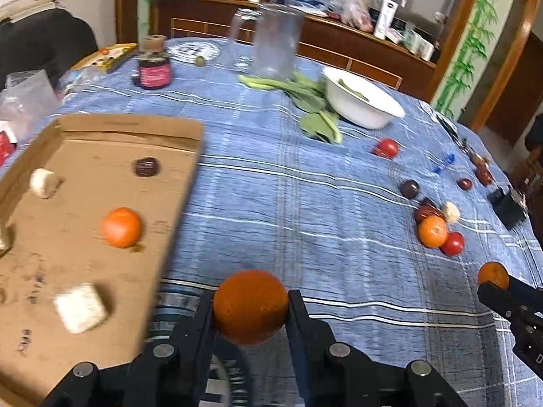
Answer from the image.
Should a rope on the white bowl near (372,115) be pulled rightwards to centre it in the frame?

no

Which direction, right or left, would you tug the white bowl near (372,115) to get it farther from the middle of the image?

right

